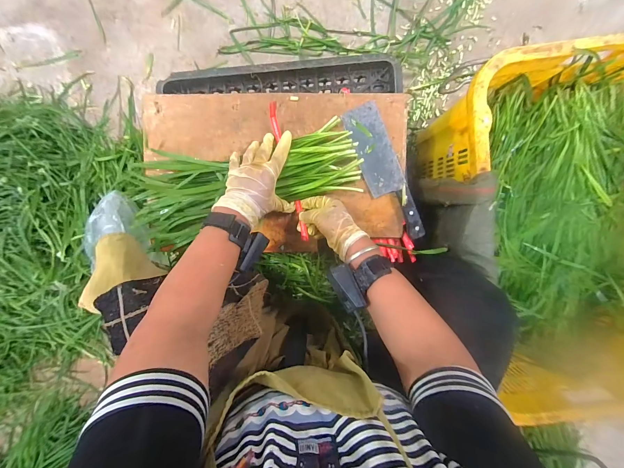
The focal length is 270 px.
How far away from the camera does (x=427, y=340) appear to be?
337mm

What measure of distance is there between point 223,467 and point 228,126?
513mm

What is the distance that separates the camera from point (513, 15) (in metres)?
0.81

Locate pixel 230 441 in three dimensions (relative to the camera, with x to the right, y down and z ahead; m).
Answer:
(-0.081, 0.206, 0.266)

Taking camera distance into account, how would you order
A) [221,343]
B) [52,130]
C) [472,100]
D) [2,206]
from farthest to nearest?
[52,130] → [2,206] → [472,100] → [221,343]

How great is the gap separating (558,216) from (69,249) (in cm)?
124.8

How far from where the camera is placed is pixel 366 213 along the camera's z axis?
53.7cm

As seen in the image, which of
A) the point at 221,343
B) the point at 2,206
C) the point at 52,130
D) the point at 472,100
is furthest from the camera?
the point at 52,130

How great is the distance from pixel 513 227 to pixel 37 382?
153.0cm

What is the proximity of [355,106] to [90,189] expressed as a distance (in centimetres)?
75.6

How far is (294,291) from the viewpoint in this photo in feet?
2.32

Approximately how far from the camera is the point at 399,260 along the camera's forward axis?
1.878 feet

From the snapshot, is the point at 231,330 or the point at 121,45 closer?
the point at 231,330

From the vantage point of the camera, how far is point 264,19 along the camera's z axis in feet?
2.62

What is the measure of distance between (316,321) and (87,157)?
0.76 m

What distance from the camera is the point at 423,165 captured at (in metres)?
0.76

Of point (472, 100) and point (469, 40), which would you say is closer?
point (472, 100)

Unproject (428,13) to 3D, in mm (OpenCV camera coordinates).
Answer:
(350, -664, 805)

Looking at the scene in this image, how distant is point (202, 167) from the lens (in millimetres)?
506

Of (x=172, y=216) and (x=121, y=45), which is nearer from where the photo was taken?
(x=172, y=216)

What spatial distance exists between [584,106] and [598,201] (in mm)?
216

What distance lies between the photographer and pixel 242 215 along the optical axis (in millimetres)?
404

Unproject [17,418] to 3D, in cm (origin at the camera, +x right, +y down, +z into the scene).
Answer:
(-103.4, 64.5, 93.9)
